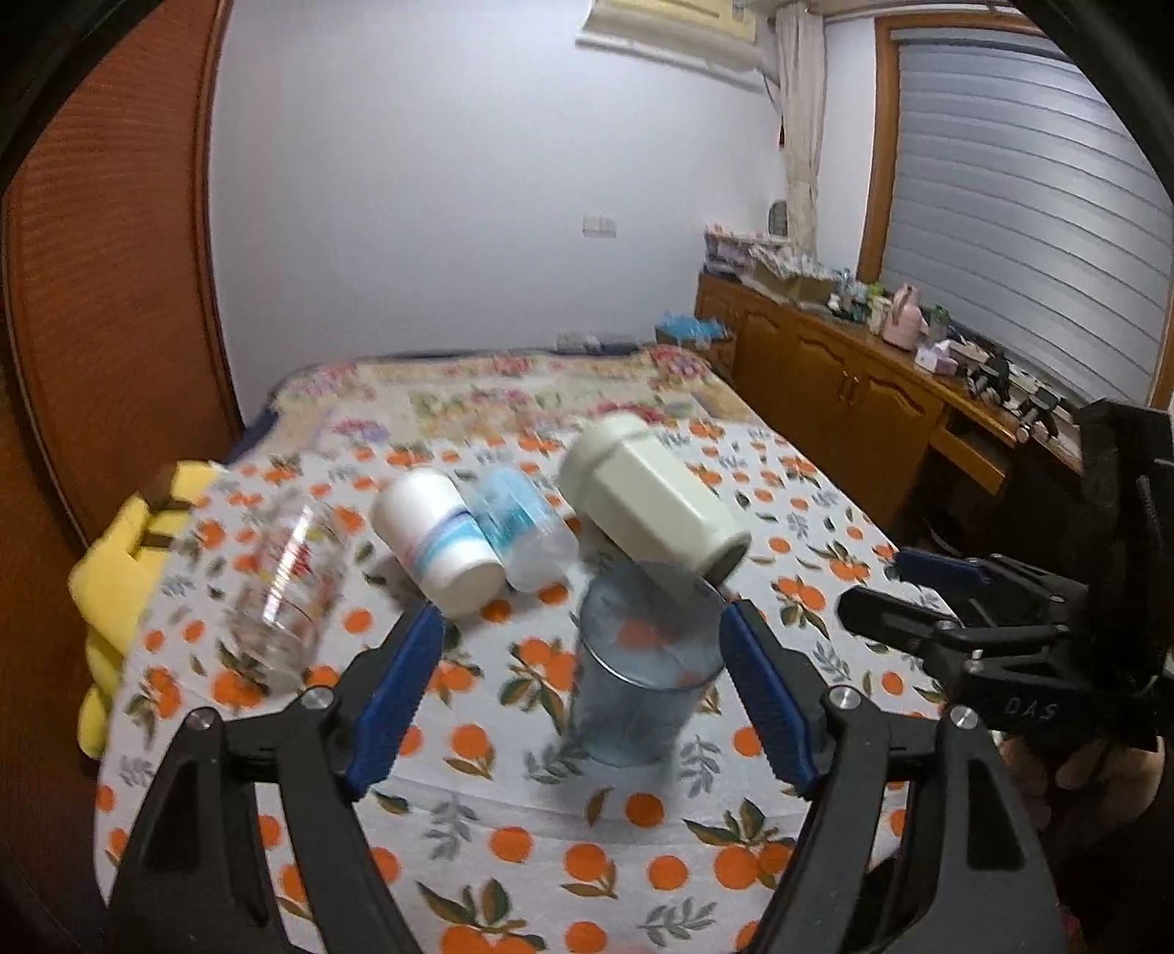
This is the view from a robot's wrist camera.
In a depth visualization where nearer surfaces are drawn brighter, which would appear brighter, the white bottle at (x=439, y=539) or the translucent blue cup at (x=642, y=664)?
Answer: the translucent blue cup
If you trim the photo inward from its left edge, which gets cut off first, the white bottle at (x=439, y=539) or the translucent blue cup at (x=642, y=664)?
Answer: the white bottle
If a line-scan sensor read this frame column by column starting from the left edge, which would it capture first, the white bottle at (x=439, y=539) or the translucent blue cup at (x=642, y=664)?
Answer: the white bottle
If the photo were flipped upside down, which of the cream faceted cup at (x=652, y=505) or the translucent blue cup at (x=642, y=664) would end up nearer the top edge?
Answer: the translucent blue cup
